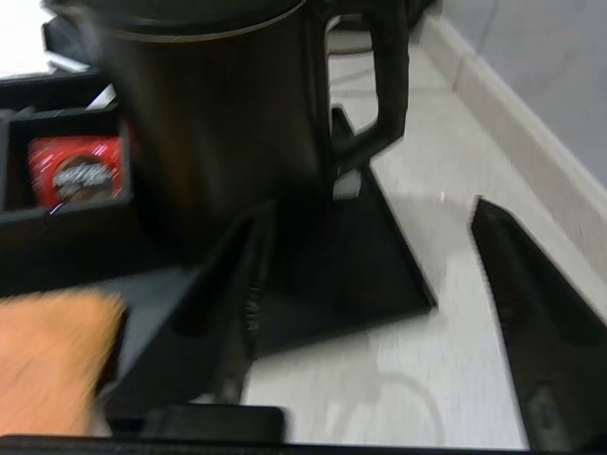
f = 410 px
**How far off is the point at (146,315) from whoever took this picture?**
0.298 meters

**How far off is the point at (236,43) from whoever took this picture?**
0.194 meters

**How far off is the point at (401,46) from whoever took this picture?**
0.244 meters

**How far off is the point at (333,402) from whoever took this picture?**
0.257 meters

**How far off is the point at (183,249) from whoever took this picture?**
0.313 meters

